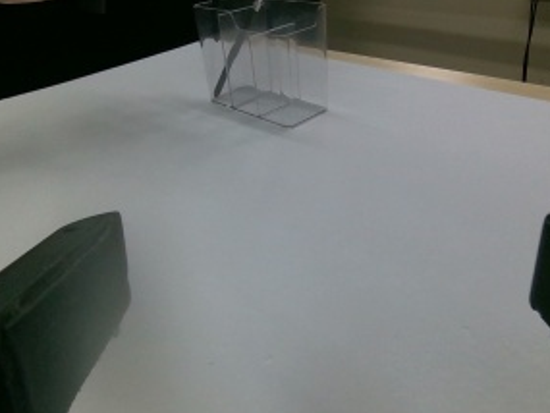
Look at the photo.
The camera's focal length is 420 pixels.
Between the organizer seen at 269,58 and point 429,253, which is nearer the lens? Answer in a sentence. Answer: Out of point 429,253 and the organizer seen at 269,58, closest to the camera is point 429,253.
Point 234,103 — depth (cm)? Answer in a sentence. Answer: Seen from the camera, point 234,103 lies at a depth of 43.3 cm.
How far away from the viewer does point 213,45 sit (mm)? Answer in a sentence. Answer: Measured from the camera, point 213,45 is 412 mm away.
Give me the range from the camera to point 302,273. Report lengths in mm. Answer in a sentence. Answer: Point 302,273 lies at roughly 237 mm from the camera.
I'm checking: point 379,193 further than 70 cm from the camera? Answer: no
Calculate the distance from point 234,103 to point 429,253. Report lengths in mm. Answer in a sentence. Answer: Point 234,103 and point 429,253 are 270 mm apart.
